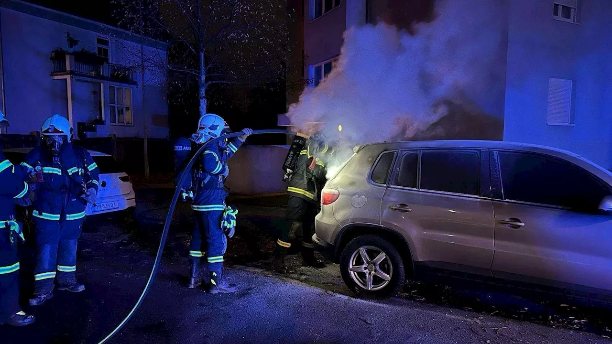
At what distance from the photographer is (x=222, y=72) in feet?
43.2

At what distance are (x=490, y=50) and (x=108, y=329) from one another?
27.0 feet

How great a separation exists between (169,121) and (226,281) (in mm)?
21559

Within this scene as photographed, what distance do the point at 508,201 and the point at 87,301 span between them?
4368 millimetres

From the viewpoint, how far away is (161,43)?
23391 millimetres

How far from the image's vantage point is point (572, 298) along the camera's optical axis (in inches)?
143

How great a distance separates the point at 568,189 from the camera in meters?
3.77

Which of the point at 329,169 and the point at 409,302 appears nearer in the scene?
the point at 409,302

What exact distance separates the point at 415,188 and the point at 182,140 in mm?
2562

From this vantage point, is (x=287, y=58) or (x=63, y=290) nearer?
(x=63, y=290)

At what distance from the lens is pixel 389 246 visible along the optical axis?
4410mm

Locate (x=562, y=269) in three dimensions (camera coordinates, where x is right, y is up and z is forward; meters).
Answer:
(2.19, -0.84, 3.62)

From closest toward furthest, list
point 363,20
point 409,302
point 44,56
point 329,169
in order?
point 409,302, point 329,169, point 363,20, point 44,56

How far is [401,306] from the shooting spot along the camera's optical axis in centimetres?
437

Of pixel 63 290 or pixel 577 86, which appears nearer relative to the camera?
pixel 63 290

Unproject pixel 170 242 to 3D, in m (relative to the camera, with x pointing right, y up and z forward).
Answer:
(-2.29, -1.19, 7.16)

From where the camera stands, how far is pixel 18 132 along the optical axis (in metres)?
17.5

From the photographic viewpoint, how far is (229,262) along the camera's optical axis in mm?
6027

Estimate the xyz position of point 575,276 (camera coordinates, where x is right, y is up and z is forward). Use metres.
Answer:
(2.27, -0.89, 3.57)

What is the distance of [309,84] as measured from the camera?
45.8ft

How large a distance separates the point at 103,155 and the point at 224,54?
5982mm

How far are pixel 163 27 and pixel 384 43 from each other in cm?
629

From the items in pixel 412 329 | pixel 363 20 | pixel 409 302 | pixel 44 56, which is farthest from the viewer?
pixel 44 56
